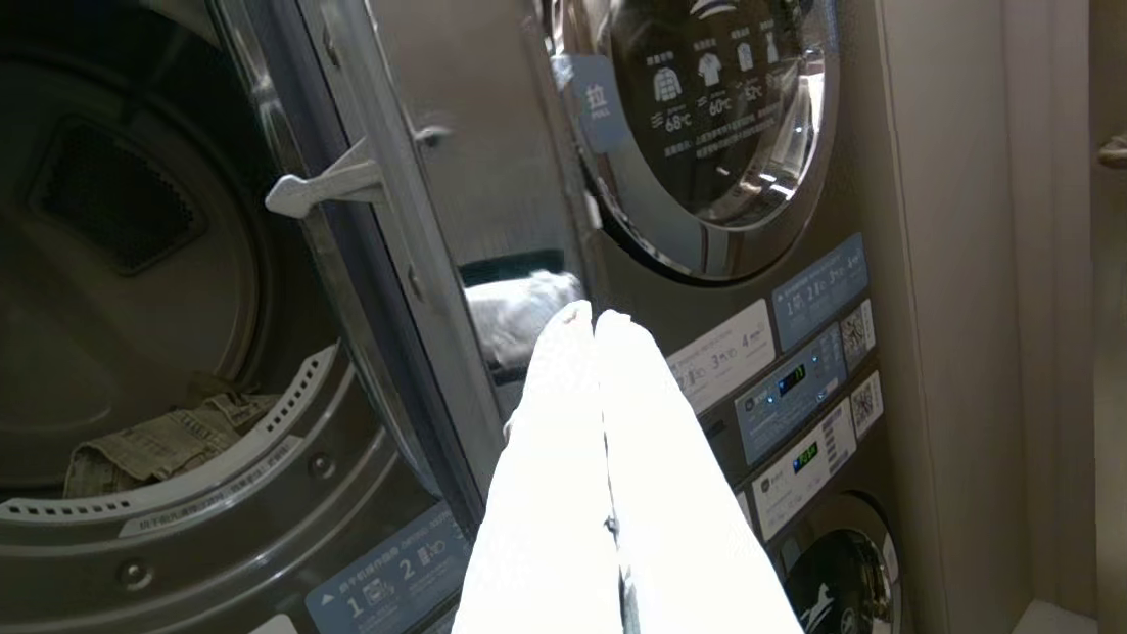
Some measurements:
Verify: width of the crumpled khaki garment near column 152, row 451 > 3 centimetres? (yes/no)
Yes.
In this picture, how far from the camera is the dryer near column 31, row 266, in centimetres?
Around 48.2 centimetres.
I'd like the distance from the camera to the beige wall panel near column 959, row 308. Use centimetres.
That's 126.8 centimetres.
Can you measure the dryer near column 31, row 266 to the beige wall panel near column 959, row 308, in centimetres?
Around 141.9 centimetres.
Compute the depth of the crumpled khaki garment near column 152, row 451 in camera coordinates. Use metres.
Its depth is about 0.535 metres.
